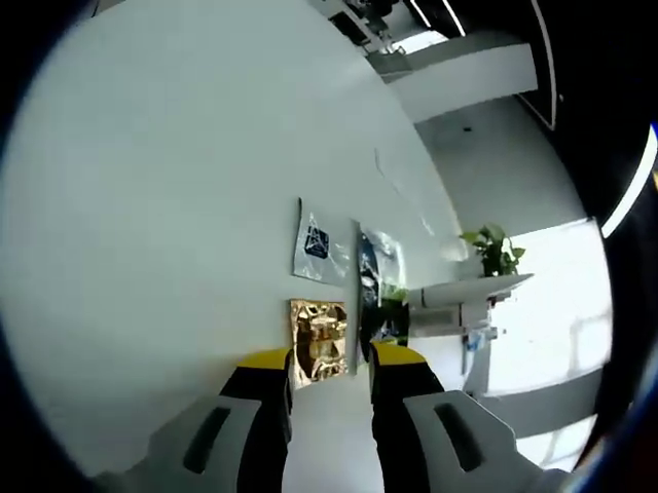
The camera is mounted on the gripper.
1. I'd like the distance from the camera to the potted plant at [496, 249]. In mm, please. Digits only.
836
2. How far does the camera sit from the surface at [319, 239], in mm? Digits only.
177
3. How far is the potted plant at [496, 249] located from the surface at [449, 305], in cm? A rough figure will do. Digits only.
89
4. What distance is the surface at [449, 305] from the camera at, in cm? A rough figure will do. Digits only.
23
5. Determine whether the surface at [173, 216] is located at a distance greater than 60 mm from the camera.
Yes.
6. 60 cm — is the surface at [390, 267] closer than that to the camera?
Yes.
